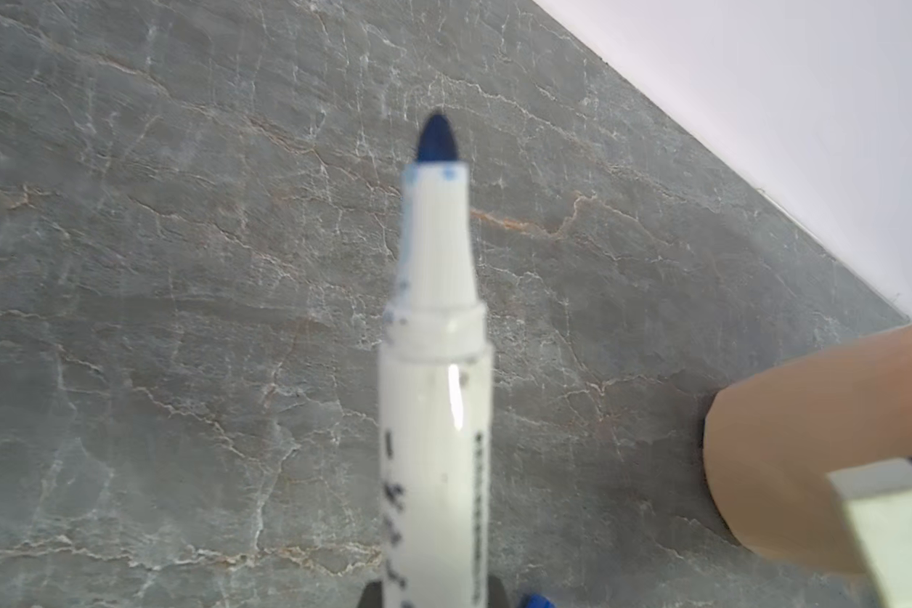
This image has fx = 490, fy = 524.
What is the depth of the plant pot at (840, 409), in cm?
26.0
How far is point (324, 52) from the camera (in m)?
0.26
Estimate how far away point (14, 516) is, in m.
0.16
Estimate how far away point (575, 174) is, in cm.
33.3
